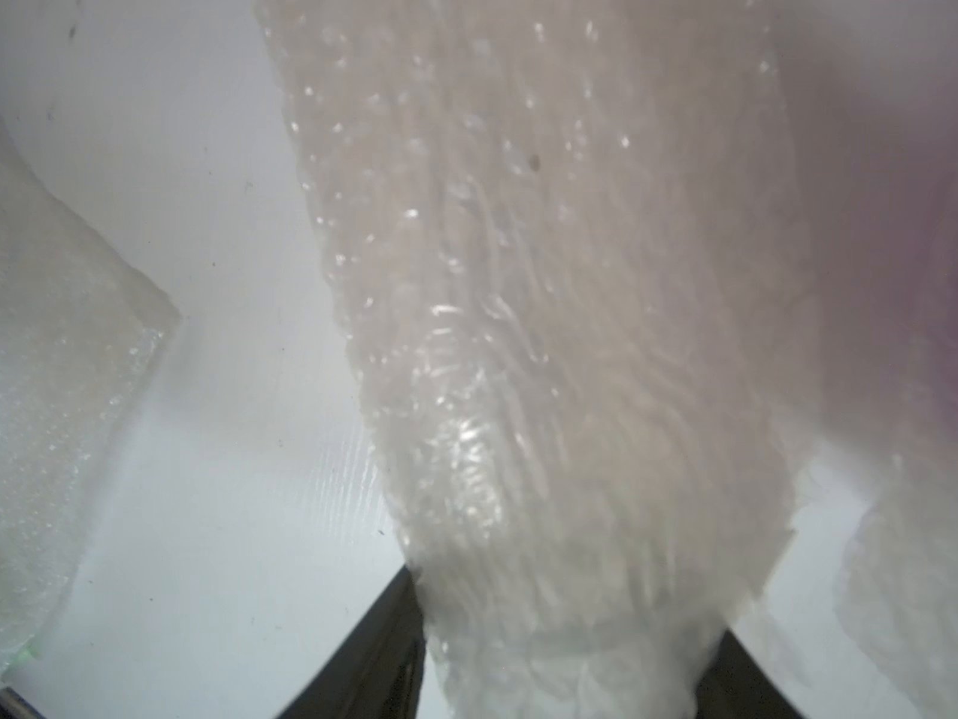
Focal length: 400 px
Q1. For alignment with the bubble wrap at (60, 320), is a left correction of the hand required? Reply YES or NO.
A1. YES.

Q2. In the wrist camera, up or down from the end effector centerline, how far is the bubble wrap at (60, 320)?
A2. Up 7 millimeters.

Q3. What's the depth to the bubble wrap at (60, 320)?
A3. About 213 millimeters.

